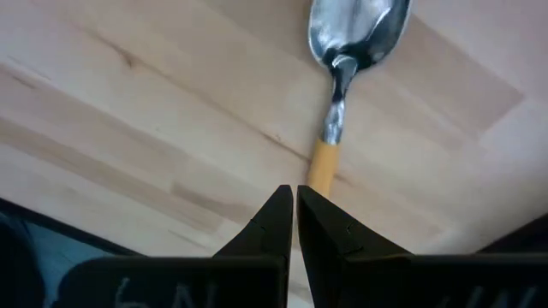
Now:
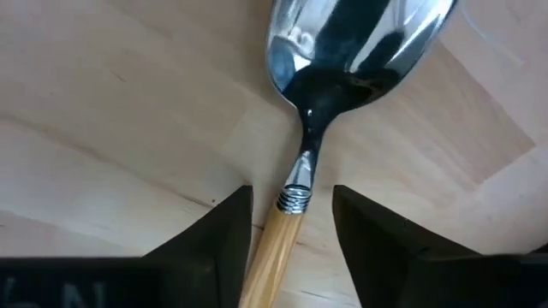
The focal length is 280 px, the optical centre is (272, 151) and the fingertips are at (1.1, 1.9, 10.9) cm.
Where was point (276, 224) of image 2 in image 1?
[320, 153]
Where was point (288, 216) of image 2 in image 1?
[328, 146]
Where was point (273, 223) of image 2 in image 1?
[318, 153]
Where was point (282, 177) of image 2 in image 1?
[323, 122]
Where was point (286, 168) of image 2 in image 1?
[324, 114]
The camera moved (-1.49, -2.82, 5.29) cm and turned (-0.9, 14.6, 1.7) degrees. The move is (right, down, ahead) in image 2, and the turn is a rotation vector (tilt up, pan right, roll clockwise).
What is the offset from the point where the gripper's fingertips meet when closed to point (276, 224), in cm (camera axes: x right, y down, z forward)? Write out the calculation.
Same point in image 1: (320, 153)
Lens distortion: small
Corrected for the turn = (320, 153) rotated by (0.9, -14.6, -1.7) degrees = (248, 148)
Shift in y = 148 − 224 = -76 px
Pixels from centre = 148 − 151 = -3 px
Depth = (focal length × move down − pixels from centre × move ahead) / shift = (280 × (-2.82) − (-3) × 5.29) / (-76) = (-789.6 − (-15.87)) / (-76) = -773.73 / (-76) = 10.2 cm
Right of the camera = (x − centre x) × depth / focal length = (276 − 272) × 10.2 / 280 = 0.1 cm
Down from the camera = (y − centre y) × depth / focal length = (224 − 151) × 10.2 / 280 = 2.7 cm
From the fingertips = (right, down, depth) − fingertips = (0.1, 2.7, 10.2) − (1.1, 1.9, 10.9) = (-1.0, 0.8, -0.7) cm
Is that point where the fingertips would close? yes
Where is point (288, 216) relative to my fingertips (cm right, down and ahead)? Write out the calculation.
Same point in image 1: (328, 146)
Lens distortion: small
Corrected for the turn = (328, 146) rotated by (0.9, -14.6, -1.7) degrees = (256, 141)
Shift in y = 141 − 216 = -75 px
Pixels from centre = 141 − 151 = -10 px
Depth = (focal length × move down − pixels from centre × move ahead) / shift = (280 × (-2.82) − (-10) × 5.29) / (-75) = (-789.6 − (-52.9)) / (-75) = -736.7 / (-75) = 9.8 cm
Right of the camera = (x − centre x) × depth / focal length = (288 − 272) × 9.8 / 280 = 0.6 cm
Down from the camera = (y − centre y) × depth / focal length = (216 − 151) × 9.8 / 280 = 2.3 cm
From the fingertips = (right, down, depth) − fingertips = (0.6, 2.3, 9.8) − (1.1, 1.9, 10.9) = (-0.5, 0.4, -1.1) cm
Is that point where the fingertips would close? yes
